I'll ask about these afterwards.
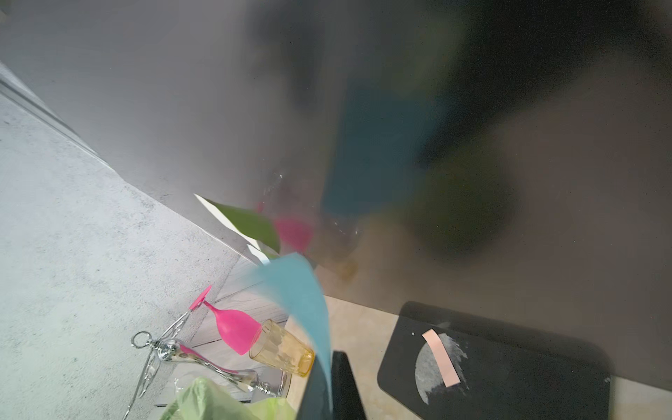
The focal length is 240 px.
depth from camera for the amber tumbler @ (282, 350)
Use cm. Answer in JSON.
{"value_cm": 50.1}

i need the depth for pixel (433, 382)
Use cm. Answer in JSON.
{"value_cm": 31.0}

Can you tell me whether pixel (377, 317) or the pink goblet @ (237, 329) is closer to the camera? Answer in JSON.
{"value": "pixel (377, 317)"}

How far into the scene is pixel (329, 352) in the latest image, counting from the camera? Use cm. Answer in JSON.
{"value_cm": 8.8}

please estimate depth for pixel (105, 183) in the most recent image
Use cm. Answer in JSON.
{"value_cm": 61.0}

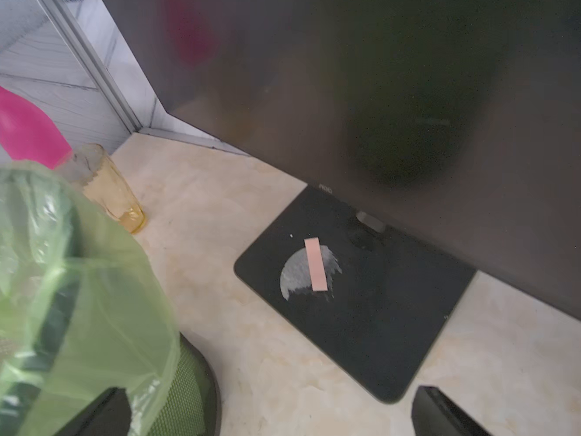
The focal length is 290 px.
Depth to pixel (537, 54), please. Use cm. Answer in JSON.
{"value_cm": 9.5}

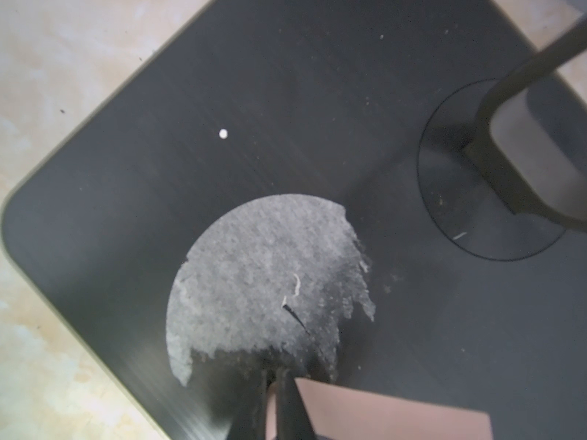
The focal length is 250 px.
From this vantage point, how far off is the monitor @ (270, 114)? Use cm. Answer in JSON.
{"value_cm": 10.6}

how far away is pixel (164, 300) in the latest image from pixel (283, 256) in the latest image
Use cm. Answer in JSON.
{"value_cm": 5.3}

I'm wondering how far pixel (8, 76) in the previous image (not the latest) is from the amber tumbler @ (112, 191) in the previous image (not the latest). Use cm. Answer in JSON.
{"value_cm": 31.3}

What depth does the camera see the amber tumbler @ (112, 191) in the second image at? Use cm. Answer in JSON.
{"value_cm": 42.9}

